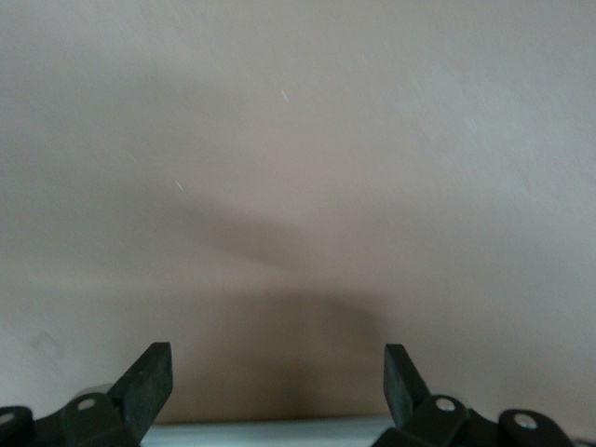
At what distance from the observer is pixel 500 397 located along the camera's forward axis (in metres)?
0.319

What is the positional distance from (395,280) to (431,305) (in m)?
0.039

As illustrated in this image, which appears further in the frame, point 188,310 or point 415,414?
point 188,310

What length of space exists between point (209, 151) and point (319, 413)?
24.5 cm

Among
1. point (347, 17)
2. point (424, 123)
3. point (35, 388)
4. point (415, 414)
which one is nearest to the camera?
point (415, 414)

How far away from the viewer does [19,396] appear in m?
0.312

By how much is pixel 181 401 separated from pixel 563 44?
39.4 cm

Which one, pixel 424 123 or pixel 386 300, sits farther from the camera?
pixel 386 300

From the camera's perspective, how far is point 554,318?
0.294m

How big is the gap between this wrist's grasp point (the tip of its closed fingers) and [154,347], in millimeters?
55

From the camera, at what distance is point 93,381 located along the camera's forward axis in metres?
0.308

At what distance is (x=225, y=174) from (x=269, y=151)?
0.035m

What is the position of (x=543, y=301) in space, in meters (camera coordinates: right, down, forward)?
(0.195, 0.059, 0.288)

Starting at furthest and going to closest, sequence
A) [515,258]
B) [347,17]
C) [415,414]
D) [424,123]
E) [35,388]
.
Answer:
[35,388] → [515,258] → [424,123] → [347,17] → [415,414]

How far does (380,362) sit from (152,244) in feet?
0.685

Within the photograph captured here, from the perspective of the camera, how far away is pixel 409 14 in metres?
0.221

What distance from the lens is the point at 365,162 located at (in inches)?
9.85

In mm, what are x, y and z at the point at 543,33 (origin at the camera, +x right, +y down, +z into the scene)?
(153, -122, 225)

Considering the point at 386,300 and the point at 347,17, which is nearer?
the point at 347,17

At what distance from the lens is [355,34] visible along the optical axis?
224mm

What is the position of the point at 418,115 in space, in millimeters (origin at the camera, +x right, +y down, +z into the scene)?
(79, -75, 241)

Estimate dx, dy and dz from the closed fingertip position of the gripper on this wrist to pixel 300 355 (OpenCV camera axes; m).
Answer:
(0.010, 0.045, 0.138)

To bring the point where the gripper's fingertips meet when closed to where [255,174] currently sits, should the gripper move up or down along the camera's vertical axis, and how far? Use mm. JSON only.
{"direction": "up", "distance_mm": 99}

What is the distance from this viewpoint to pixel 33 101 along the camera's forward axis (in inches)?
9.25

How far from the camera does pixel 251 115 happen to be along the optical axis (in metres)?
0.239

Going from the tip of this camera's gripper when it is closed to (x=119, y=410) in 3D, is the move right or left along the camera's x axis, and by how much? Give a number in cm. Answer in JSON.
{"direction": "left", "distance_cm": 4.6}

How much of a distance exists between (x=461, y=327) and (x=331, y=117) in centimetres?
19.9
